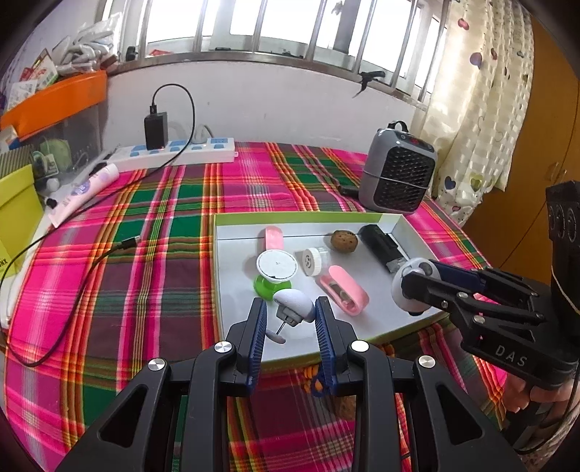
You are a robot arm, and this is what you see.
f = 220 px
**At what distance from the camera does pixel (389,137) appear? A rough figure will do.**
26 cm.

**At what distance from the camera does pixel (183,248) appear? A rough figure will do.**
21 cm.

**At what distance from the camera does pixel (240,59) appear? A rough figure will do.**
37 cm.

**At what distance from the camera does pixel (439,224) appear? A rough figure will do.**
36 cm.

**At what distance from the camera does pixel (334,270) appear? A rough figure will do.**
20 cm.

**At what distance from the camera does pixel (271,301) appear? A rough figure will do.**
19 cm.

